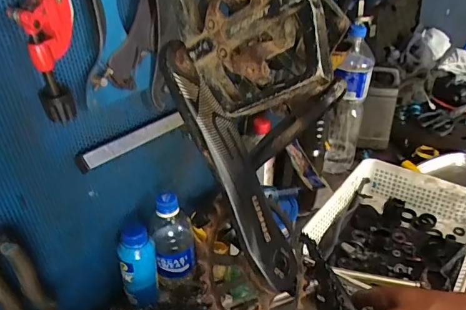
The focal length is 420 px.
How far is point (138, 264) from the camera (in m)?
0.57
